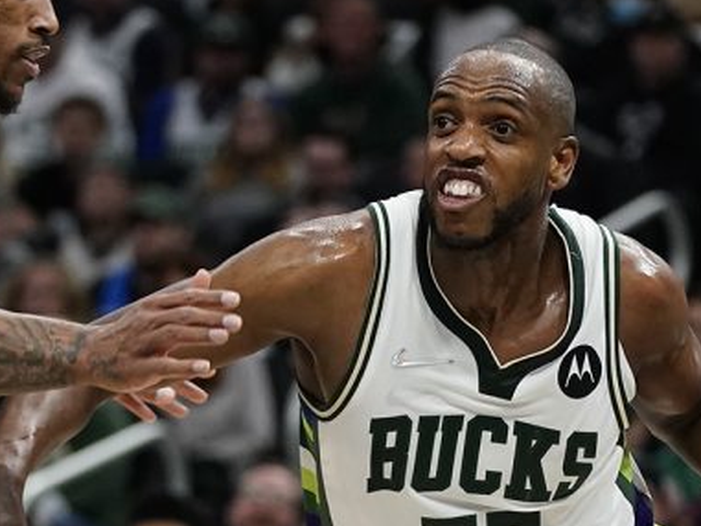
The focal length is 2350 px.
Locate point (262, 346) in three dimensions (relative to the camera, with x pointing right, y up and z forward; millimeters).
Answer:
(-198, -188, 5268)

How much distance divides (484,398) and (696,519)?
169 inches

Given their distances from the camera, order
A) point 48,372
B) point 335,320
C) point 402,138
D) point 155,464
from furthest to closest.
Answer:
point 402,138
point 155,464
point 335,320
point 48,372

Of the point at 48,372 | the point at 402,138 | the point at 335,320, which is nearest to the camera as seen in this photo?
the point at 48,372

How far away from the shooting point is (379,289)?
206 inches

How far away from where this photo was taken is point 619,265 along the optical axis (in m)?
5.41

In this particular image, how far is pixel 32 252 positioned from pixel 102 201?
19.2 inches

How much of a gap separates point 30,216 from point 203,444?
225cm

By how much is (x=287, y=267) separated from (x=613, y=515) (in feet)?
3.20

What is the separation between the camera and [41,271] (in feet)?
36.2

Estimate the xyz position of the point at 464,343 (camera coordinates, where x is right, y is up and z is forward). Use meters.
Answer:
(0.25, -0.18, 5.24)

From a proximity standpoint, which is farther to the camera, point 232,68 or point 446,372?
point 232,68

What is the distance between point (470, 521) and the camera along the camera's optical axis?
519 cm

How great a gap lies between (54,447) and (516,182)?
1221 millimetres

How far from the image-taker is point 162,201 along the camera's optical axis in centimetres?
1209

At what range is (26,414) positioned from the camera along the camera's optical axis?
5307 millimetres

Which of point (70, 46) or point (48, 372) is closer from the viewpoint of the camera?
point (48, 372)

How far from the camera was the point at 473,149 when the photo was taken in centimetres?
512

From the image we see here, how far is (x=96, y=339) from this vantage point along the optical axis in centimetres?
421

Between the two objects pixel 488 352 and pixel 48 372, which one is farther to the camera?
pixel 488 352

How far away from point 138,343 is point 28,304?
22.7 ft

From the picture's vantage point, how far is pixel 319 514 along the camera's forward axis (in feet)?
17.9

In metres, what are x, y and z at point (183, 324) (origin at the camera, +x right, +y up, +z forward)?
(-0.30, -0.11, 4.21)
